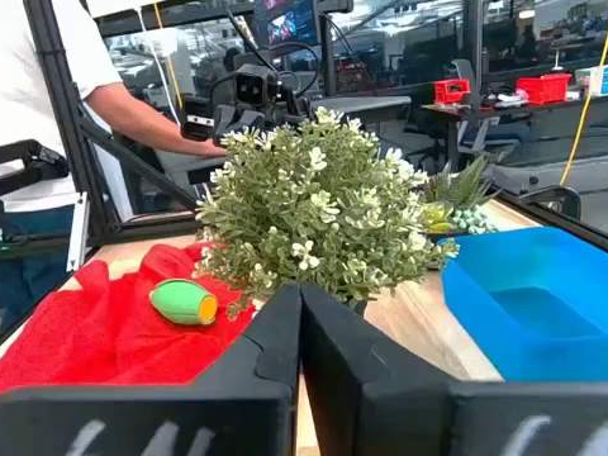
**Question:** How much left-right adjustment before the fingers are lined up with the teal tupperware near <547, 298> in centimeters? A rough figure will do.
**Answer:** Right: 27 centimetres

**Question:** Teleop check — nudging the hand 10 centimetres forward, would it still be short of the teal tupperware near <547, 298>?
**Answer:** Yes

